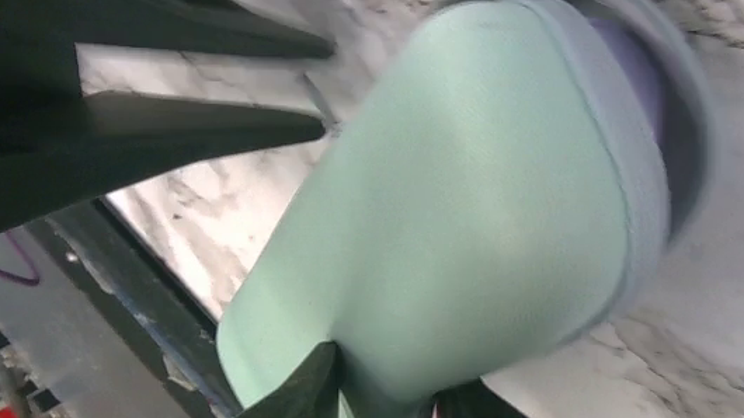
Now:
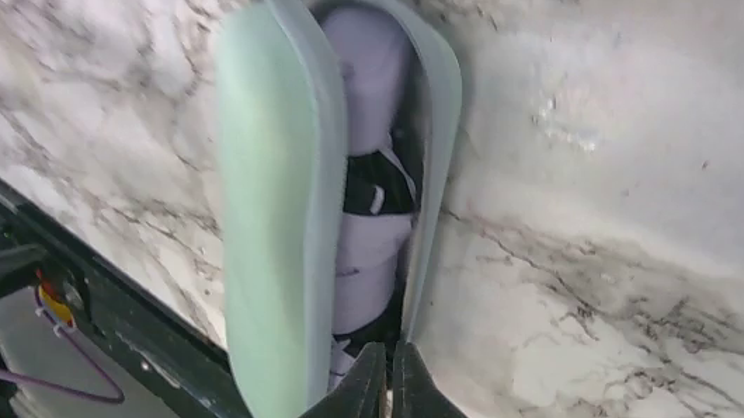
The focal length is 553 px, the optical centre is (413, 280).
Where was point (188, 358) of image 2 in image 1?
[131, 270]
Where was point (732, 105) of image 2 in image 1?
out of view
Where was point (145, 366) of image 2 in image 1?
[71, 257]
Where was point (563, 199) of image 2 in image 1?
[740, 323]
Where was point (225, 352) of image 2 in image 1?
[184, 284]
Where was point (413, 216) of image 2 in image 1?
hidden
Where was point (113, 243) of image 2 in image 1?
hidden
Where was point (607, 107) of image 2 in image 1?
out of view
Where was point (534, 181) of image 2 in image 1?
[710, 288]
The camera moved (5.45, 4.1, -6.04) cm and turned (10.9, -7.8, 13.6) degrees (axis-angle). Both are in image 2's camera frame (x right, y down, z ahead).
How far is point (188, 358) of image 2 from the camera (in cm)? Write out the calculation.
In image 1: (131, 270)
Lens distortion: small
Without the rotation = (131, 270) rotated by (-10.9, 7.8, -13.6) degrees = (232, 429)
Shift in y = 429 − 358 = 71 px
Pixels from centre = 429 − 280 = 149 px
Depth = (focal length × move down − pixels from centre × move ahead) / shift = (553 × 4.1 − 149 × (-6.04)) / 71 = (2267.3 − (-899.96)) / 71 = 3167.26 / 71 = 44.6 cm
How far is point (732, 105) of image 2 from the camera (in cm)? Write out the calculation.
In image 1: out of view, so can't triangulate
Depth by eye ≈ 14.4 cm
